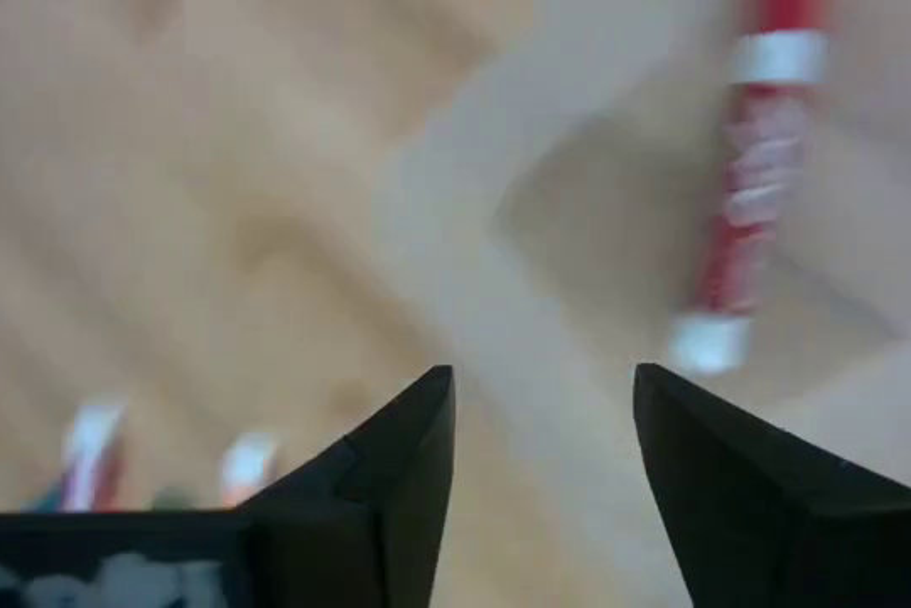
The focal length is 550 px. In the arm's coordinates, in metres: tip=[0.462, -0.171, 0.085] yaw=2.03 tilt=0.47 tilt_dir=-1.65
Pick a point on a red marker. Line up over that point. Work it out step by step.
Red marker: at (781, 44)
Going straight down, the gripper lands at: (635, 328)
Offset right in the picture ≈ 0.039 m
Offset up in the picture ≈ 0.083 m
Picture right, in the arm's axes = (cos(yaw), sin(yaw)) = (cos(2.03), sin(2.03)) = (-0.443, 0.896)
Picture up, in the arm's axes = (-sin(yaw), cos(yaw)) = (-0.896, -0.443)
Move = offset right × picture right + offset up × picture up = 0.039 × (-0.443, 0.896) + 0.083 × (-0.896, -0.443) = (-0.092, -0.002) m
Target = tip + move = (0.462, -0.171) + (-0.092, -0.002) = (0.370, -0.173) m
Length of the move = √((-0.092)² + (-0.002)²) = 0.092 m
Already lined up (within 0.02 m)? 0.092 ≥ 0.02, so no
